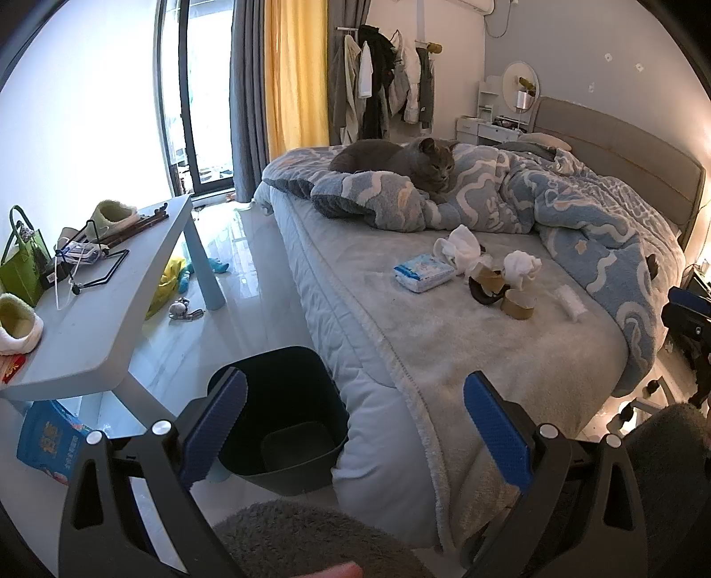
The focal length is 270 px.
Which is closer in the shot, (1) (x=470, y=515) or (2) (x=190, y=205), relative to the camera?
(1) (x=470, y=515)

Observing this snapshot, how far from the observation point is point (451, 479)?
0.199m

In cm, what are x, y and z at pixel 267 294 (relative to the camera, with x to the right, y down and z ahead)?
(-34.2, -0.1, 105.7)

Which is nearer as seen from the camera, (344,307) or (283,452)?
(344,307)

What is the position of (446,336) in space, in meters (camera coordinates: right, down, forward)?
(0.102, 0.046, 0.286)

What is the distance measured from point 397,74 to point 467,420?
2224 mm

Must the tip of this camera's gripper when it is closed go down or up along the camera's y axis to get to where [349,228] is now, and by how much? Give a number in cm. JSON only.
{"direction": "up", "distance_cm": 16.0}

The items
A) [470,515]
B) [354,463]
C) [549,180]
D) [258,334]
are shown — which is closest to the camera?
[470,515]

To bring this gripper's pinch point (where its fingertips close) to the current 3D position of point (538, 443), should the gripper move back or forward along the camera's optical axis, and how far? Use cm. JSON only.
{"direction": "back", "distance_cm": 7.2}

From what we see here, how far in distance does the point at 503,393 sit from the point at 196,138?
2542 millimetres

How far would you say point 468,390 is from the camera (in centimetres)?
10.2

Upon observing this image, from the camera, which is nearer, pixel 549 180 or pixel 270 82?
pixel 549 180

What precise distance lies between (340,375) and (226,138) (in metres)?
2.318

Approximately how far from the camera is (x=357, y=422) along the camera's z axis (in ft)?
0.996

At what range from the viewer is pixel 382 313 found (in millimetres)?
333

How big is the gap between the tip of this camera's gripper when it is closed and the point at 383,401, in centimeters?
16.9

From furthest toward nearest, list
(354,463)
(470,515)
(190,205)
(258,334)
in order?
1. (258,334)
2. (190,205)
3. (354,463)
4. (470,515)

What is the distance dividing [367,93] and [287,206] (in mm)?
1309

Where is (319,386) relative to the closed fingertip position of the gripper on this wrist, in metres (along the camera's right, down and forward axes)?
(-0.068, 0.151, 0.402)

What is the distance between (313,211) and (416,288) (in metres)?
0.373

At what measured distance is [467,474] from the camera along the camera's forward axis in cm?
19.6

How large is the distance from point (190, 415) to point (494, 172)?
2.342 ft

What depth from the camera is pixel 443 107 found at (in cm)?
204.1

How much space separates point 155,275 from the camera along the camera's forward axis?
42.6 cm

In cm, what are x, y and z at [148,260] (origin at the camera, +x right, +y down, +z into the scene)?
(-40.2, -6.7, 42.3)

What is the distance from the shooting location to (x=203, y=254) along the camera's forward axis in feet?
2.861

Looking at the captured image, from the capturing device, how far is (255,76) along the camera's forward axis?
133.4 cm
